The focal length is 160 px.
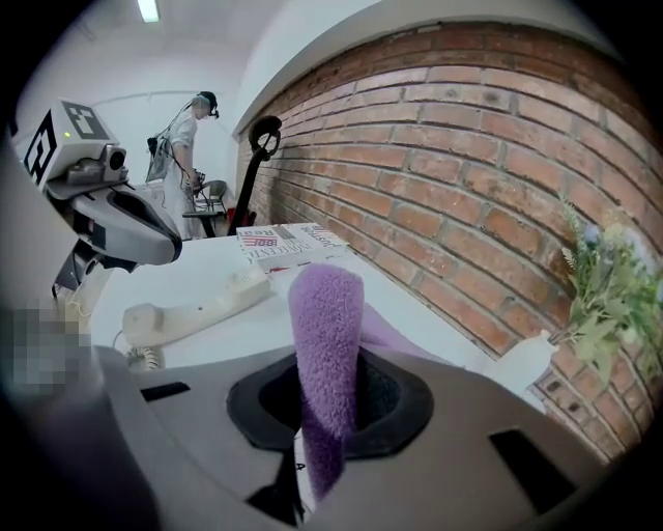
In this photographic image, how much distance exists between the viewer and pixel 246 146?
1.489 m

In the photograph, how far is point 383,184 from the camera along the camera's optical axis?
349 mm

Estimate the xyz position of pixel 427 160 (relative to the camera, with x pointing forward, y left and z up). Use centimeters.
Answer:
(25.9, -19.3, 21.6)

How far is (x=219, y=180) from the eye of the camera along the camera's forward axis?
6.893ft

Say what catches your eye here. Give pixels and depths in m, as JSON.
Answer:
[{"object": "handset", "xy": [197, 307], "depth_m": 0.165}, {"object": "purple cloth", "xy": [326, 332], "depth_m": 0.069}]

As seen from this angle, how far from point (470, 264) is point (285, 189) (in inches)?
32.70

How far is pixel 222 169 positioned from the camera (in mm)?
2074

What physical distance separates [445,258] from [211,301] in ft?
1.326

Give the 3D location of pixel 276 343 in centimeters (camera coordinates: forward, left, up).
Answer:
(17.8, 7.2, -9.9)

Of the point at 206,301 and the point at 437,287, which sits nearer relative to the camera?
the point at 206,301

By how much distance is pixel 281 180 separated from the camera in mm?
785

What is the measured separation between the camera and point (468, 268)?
0.789ft

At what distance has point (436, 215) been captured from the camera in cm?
27.2

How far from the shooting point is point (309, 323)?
73 mm

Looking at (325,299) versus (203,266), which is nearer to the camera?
(325,299)

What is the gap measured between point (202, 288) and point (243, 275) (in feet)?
0.317

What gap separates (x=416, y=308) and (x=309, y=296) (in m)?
0.303

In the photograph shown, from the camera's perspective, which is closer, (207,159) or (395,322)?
(395,322)
